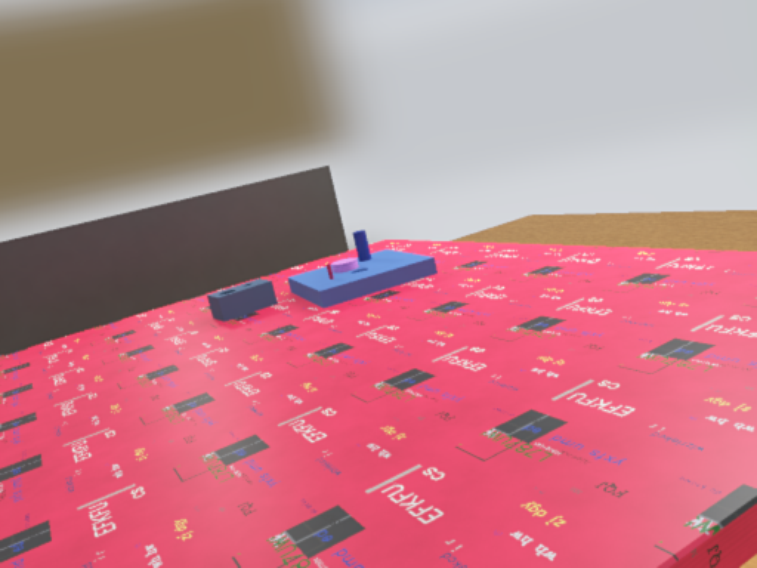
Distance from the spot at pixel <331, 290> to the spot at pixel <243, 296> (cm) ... 15.8
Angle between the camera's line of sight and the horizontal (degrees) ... 12
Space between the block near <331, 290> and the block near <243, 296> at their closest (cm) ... 3.8
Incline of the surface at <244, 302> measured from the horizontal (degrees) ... 90
